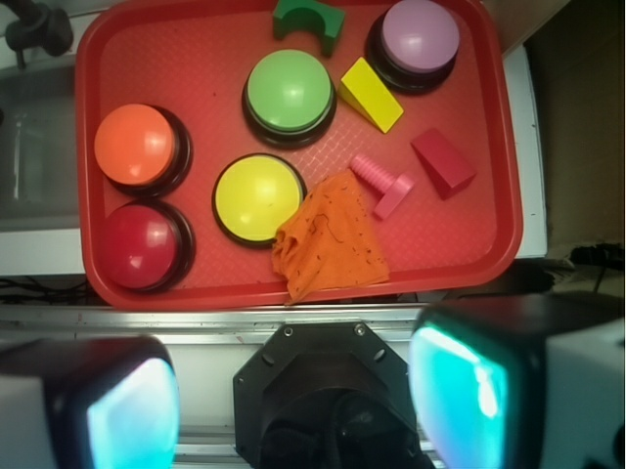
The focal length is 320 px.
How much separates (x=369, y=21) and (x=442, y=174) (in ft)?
0.555

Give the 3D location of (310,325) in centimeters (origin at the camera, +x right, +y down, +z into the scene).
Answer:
(1.1, 7.3, 26.9)

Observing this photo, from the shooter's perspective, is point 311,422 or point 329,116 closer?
point 311,422

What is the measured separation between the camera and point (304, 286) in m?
0.261

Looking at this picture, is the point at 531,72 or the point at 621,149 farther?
the point at 531,72

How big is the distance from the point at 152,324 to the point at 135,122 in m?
0.179

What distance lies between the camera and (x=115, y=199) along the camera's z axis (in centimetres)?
30.0

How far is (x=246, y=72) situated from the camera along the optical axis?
1.004 feet

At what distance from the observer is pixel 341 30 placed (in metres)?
0.300

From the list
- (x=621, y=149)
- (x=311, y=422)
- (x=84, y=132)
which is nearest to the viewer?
(x=311, y=422)

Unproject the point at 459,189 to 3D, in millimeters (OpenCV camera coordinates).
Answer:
(148, -46, 291)

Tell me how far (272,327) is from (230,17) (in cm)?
30.2

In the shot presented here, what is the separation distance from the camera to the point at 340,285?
28.1 cm

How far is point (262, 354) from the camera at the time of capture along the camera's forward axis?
0.869 feet

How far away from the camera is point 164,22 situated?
1.005 feet

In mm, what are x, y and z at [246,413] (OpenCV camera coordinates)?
(-41, 144, 260)

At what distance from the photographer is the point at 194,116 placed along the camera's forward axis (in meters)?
0.304

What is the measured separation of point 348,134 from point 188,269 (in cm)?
19.4

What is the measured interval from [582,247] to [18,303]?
1.761ft

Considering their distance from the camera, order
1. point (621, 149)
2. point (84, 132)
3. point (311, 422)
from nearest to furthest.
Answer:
point (311, 422) → point (621, 149) → point (84, 132)

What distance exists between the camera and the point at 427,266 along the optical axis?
0.298 metres

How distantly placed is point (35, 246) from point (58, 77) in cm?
17.4
